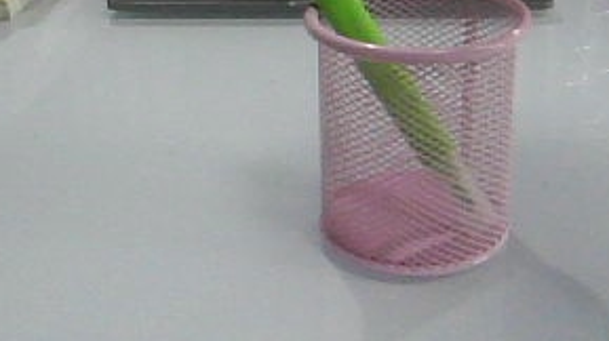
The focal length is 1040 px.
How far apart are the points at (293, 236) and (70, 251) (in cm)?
9.4
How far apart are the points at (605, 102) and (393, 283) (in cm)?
20.9
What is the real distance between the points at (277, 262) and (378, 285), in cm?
4.6
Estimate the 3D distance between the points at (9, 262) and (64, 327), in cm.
5.7
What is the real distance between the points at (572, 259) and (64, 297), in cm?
20.3
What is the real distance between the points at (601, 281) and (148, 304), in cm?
17.9
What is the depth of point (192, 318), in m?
0.392
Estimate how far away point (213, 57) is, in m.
0.629
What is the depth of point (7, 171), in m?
0.500
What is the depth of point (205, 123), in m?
0.549
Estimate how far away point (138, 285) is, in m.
0.412
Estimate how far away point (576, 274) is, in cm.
41.7
